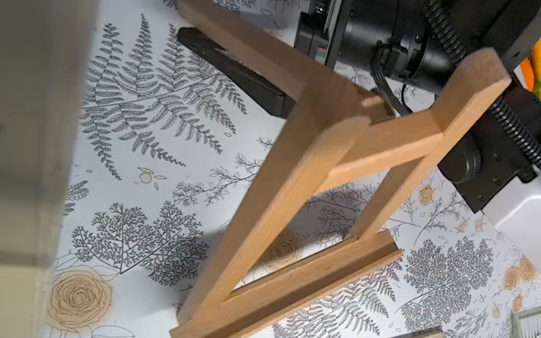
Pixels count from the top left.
the point at <495, 136> depth: 23.4 cm
the point at <453, 96> depth: 18.0 cm
the point at <235, 164> depth: 36.3 cm
the point at <426, 10> depth: 23.8 cm
the point at <182, 82> depth: 35.4 cm
